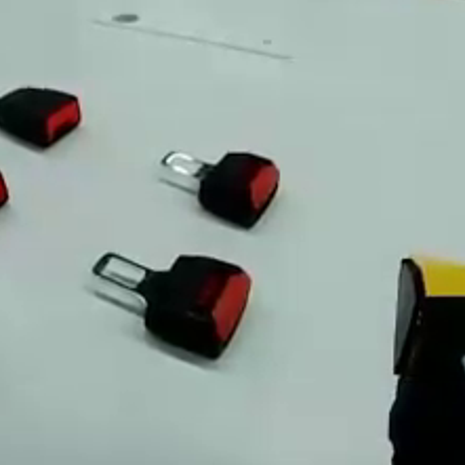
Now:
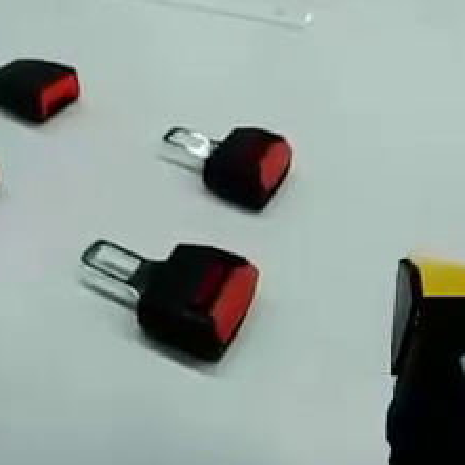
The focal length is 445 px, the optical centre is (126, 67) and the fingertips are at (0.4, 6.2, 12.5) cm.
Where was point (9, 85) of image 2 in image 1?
[15, 111]
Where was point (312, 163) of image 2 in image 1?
[300, 183]
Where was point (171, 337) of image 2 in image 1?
[175, 338]
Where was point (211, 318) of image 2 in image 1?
[212, 318]
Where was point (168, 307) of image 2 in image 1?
[173, 310]
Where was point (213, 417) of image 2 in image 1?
[213, 418]
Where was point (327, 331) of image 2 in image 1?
[318, 334]
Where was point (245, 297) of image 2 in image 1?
[240, 301]
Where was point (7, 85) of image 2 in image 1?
[13, 111]
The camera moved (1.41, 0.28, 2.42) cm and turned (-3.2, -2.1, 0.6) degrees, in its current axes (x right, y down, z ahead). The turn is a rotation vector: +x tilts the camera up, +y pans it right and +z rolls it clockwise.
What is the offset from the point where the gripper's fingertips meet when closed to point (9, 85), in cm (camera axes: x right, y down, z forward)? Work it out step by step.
Match in image 1: (15, 111)
Lens distortion: small
Without the rotation = (15, 111) rotated by (3.2, 2.1, -0.6) degrees = (33, 87)
Disparity in x = 33 − 9 = 24 px
Pixels from centre = 33 − 126 = -93 px
Depth = (focal length × move right − pixels from centre × move ahead) / disparity = (445 × 1.41 − (-93) × 2.42) / 24 = (627.45 − (-225.06)) / 24 = 852.51 / 24 = 35.5 cm
Right of the camera ≈ -9.6 cm
Down from the camera ≈ 1.5 cm
From the fingertips = (right, down, depth) − fingertips = (-9.6, 1.5, 35.5) − (0.4, 6.2, 12.5) = (-10.0, -4.7, 23.0) cm
Between the fingers? no
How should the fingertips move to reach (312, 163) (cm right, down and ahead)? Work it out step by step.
Match in image 1: (300, 183)
Lens distortion: too large to triangulate
Depth ≈ 30.1 cm
Right of the camera ≈ 13.6 cm
Down from the camera ≈ 7.0 cm
From the fingertips = (right, down, depth) − fingertips = (13.6, 7.0, 30.1) − (0.4, 6.2, 12.5) = (13.2, 0.8, 17.6) cm
Between the fingers? no
